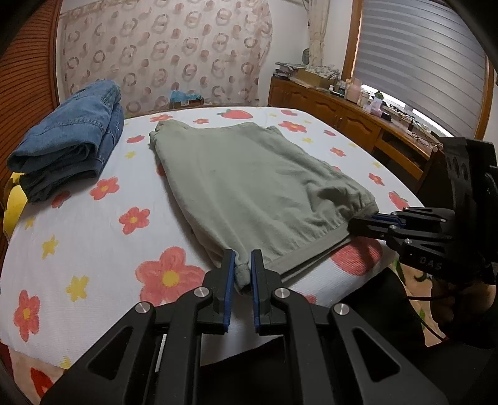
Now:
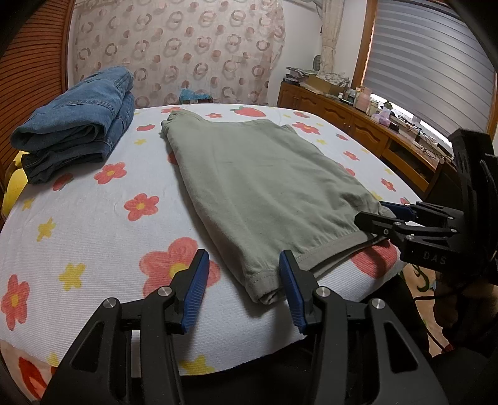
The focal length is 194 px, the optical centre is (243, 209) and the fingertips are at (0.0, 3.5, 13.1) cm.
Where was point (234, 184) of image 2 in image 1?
[219, 192]
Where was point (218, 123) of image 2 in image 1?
[204, 130]
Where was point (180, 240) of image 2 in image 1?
[170, 250]
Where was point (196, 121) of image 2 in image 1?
[183, 130]
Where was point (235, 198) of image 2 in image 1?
[220, 206]
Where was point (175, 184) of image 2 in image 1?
[164, 196]
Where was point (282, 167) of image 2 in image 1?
[265, 171]
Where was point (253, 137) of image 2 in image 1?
[237, 142]
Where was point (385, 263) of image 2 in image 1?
[369, 260]
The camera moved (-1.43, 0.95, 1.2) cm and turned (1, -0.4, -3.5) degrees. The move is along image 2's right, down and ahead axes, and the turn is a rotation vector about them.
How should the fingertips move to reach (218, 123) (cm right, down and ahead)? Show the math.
Match in image 1: (204, 130)
Lens distortion: small
Corrected for the turn = (204, 130) rotated by (-1, 0.4, 3.5) degrees = (210, 132)
Disparity in y = 132 - 123 = 9 px, too small to triangulate
Depth ≈ 28.0 cm
Right of the camera ≈ -3.9 cm
Down from the camera ≈ -13.5 cm
Offset = (right, down, depth) - fingertips = (-3.9, -13.5, 28.0) - (0.0, 3.5, 13.1) = (-3.9, -17.0, 14.9) cm
Would closing now pinch that exact spot? no
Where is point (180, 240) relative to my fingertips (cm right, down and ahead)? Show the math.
Match in image 1: (170, 250)
Lens distortion: too large to triangulate
Depth ≈ 13.6 cm
Right of the camera ≈ -4.7 cm
Down from the camera ≈ 2.3 cm
Offset = (right, down, depth) - fingertips = (-4.7, 2.3, 13.6) - (0.0, 3.5, 13.1) = (-4.7, -1.2, 0.5) cm
Would closing now pinch that exact spot? maybe
